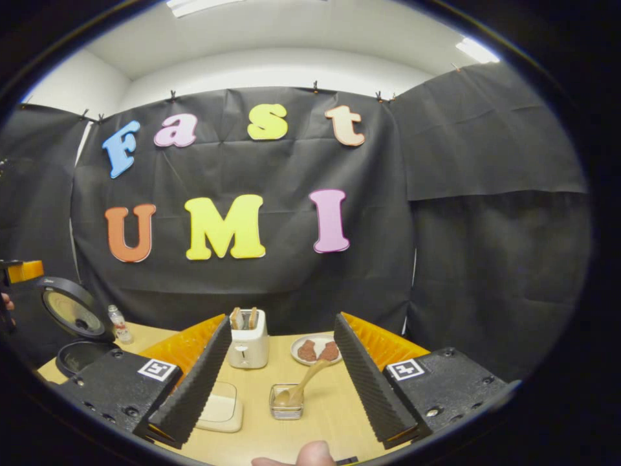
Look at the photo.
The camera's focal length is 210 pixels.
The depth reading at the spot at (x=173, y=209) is 31.8 inches.
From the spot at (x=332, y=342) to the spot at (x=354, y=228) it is 23.3 inches.
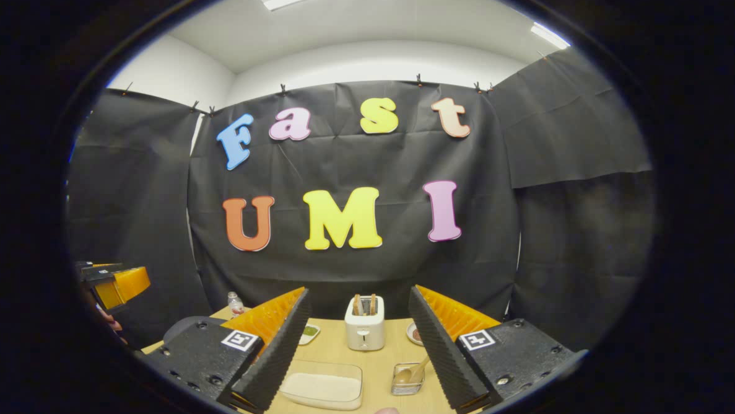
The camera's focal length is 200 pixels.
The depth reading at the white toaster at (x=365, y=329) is 20.3 inches.
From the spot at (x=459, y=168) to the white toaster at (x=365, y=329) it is 36.5 inches.
